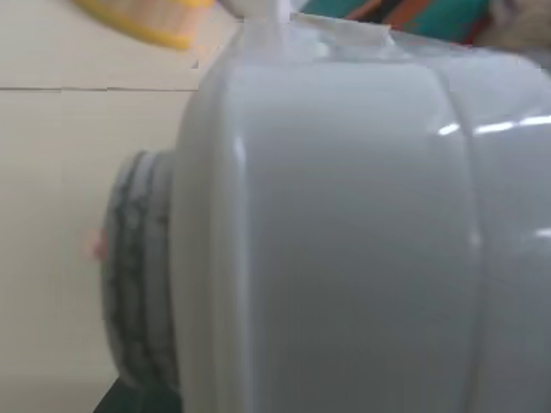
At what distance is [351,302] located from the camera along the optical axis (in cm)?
6.0

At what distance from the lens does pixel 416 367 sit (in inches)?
2.36

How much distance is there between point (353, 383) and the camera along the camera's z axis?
5.9 centimetres

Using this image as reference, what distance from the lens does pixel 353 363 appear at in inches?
2.35

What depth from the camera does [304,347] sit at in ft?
0.191

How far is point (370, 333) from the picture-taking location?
6.0cm

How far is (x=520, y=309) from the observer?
0.058 metres
